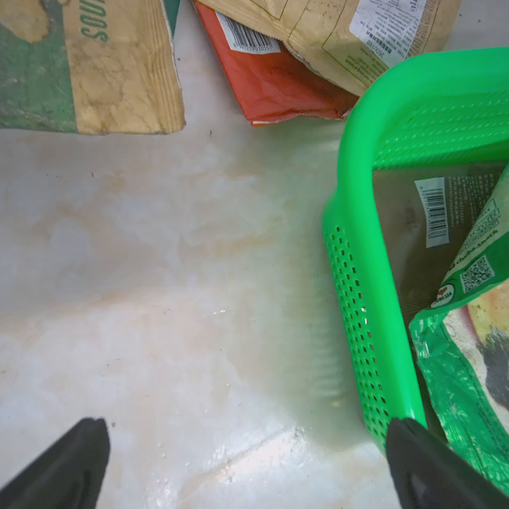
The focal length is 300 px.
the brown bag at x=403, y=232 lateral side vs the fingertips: right
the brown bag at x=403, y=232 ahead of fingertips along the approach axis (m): 0.162
